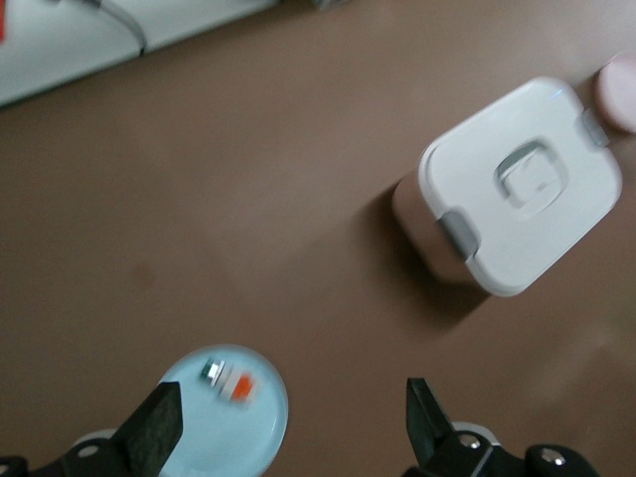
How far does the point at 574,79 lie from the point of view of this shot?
834 millimeters
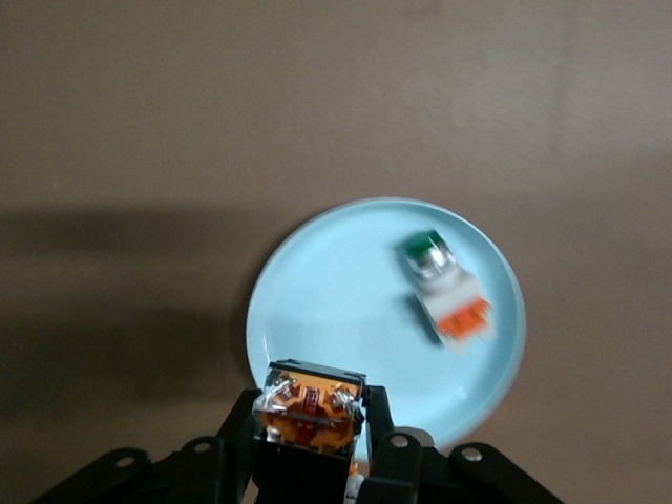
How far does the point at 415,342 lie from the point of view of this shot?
283 millimeters
